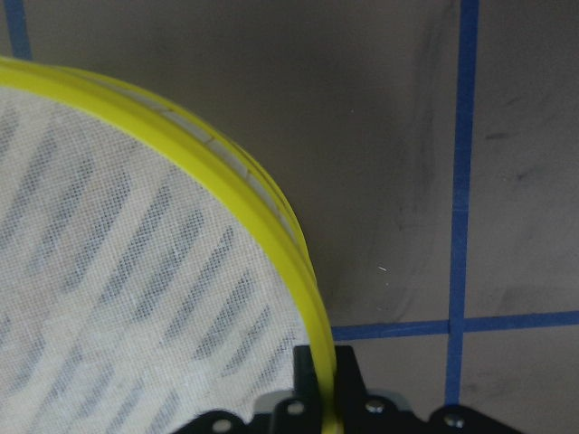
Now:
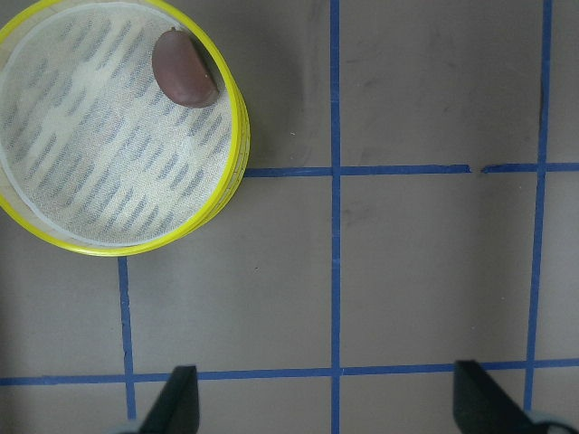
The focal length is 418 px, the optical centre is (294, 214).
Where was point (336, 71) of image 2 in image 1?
[466, 157]
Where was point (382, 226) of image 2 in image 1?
[527, 406]
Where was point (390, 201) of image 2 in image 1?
[544, 367]
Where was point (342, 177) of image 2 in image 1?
[466, 335]
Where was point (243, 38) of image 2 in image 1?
[291, 101]
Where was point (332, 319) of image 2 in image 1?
out of view
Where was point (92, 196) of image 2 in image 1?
out of view
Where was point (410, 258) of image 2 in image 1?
out of view
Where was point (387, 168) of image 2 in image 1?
[545, 317]
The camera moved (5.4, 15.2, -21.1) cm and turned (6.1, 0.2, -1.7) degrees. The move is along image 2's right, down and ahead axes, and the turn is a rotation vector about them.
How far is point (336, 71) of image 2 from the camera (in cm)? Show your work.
In image 1: (466, 157)
Lens distortion: small
Without the rotation = (466, 157) rotated by (-6.1, -0.2, 1.7) degrees = (464, 207)
Disparity in y = 207 − 71 = 136 px
Pixels from centre = 207 − 214 = -7 px
Depth = (focal length × move down − pixels from centre × move ahead) / disparity = (418 × 15.2 − (-7) × (-21.1)) / 136 = (6353.6 − 147.7) / 136 = 6205.9 / 136 = 45.6 cm
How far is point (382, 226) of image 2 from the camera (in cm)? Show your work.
In image 1: (527, 406)
Lens distortion: small
Without the rotation = (527, 406) rotated by (-6.1, -0.2, 1.7) degrees = (532, 470)
Disparity in y = 470 − 226 = 244 px
Pixels from centre = 470 − 214 = 256 px
Depth = (focal length × move down − pixels from centre × move ahead) / disparity = (418 × 15.2 − 256 × (-21.1)) / 244 = (6353.6 − (-5401.6)) / 244 = 11755.2 / 244 = 48.2 cm
